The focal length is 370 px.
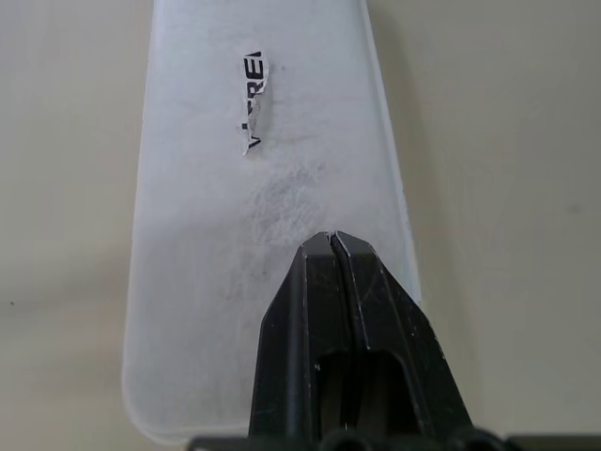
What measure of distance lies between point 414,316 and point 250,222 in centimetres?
5.7

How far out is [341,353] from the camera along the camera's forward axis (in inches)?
2.39

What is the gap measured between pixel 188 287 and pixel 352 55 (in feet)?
0.311

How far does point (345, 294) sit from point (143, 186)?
79 mm

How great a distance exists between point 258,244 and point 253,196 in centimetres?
1.5

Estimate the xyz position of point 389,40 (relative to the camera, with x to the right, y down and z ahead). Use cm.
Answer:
(3.7, -7.6, 15.0)

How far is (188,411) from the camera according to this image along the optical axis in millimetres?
94

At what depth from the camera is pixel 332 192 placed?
0.111m

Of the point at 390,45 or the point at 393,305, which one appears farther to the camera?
the point at 390,45

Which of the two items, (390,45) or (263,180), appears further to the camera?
(390,45)

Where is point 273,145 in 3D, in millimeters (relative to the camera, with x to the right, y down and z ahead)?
(-8, -25, 116)

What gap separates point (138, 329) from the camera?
101 millimetres

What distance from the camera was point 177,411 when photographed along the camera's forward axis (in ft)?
0.309

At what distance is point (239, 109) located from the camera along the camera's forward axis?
12.0 centimetres

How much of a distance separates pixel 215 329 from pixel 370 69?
0.328 feet

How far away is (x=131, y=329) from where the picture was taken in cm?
10.2

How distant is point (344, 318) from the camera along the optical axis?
6.5 centimetres

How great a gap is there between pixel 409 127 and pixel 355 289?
8.7cm

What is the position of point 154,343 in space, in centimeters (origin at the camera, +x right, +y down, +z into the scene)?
(-3.9, 3.1, 9.9)

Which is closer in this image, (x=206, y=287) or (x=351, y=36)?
(x=206, y=287)

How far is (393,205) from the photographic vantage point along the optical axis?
11.2 cm

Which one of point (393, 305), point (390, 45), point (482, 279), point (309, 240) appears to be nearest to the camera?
point (393, 305)

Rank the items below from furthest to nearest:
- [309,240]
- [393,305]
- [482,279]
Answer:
[482,279] > [309,240] > [393,305]
